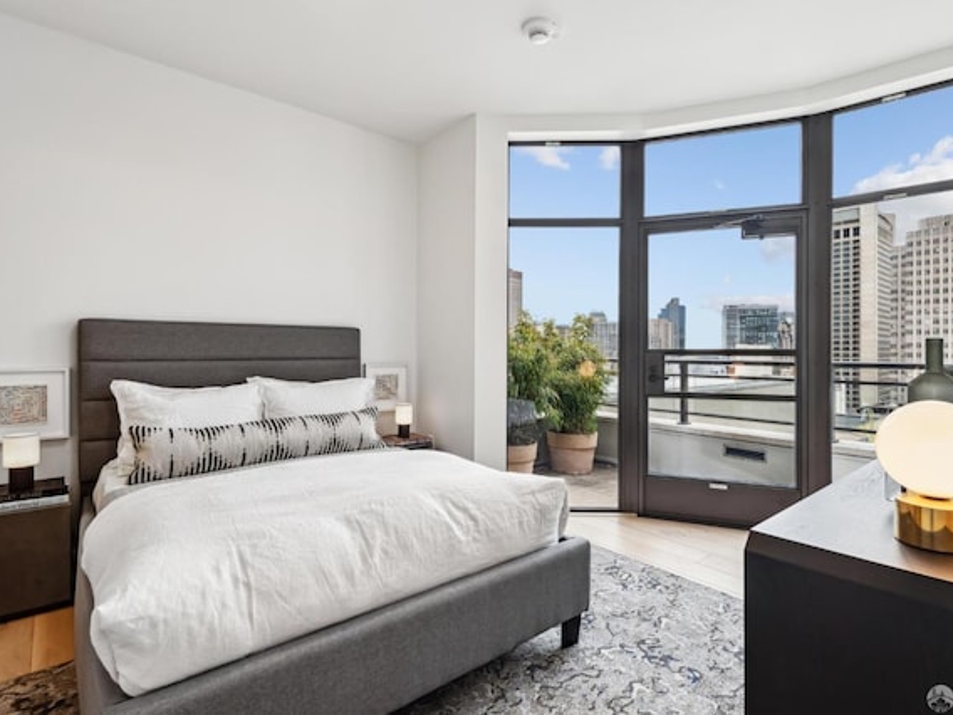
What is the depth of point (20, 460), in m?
2.477
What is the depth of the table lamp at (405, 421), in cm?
386.1
